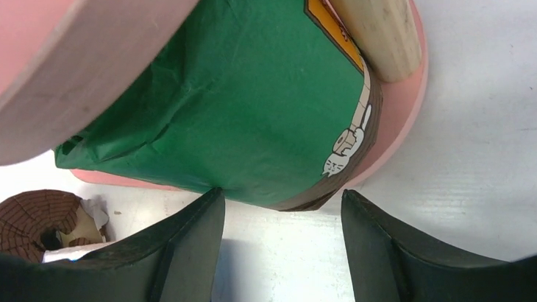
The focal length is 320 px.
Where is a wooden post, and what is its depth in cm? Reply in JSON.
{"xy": [370, 4], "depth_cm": 12.1}
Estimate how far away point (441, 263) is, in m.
0.066
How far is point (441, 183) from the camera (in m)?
0.194
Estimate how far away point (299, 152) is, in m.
0.141
